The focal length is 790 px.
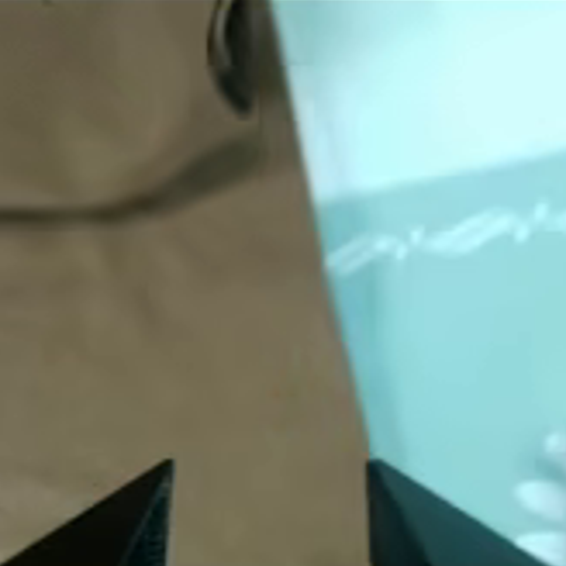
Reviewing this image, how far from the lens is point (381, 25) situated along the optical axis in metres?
0.227

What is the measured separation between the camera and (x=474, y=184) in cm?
23.4

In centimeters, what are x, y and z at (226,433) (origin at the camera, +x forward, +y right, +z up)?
(29.9, -2.2, -5.7)

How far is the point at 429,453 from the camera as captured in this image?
273 mm

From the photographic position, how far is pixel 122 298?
11.53 inches

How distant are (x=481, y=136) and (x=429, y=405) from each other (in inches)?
3.58

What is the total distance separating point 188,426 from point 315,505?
0.058 metres

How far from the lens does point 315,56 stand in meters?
0.236

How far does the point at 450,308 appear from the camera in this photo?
0.823 ft

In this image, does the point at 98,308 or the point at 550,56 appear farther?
the point at 98,308

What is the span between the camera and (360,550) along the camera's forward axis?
11.71 inches

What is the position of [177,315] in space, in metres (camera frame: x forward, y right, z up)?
(0.287, -0.038, -0.012)

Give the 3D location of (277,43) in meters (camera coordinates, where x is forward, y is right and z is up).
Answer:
(0.239, -0.002, 0.071)

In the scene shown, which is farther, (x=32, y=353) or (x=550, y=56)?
(x=32, y=353)

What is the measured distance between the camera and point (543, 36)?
0.705 ft

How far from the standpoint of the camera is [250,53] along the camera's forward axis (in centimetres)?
24.3

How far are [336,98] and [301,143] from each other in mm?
18

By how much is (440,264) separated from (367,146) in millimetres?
43

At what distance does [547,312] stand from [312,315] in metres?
0.075

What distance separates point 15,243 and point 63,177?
37 mm
